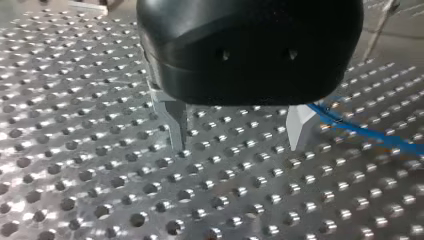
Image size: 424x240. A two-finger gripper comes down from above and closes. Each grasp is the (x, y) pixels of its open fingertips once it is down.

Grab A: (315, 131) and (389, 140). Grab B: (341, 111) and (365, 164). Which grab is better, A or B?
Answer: B

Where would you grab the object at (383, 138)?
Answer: [[350, 121], [367, 152]]

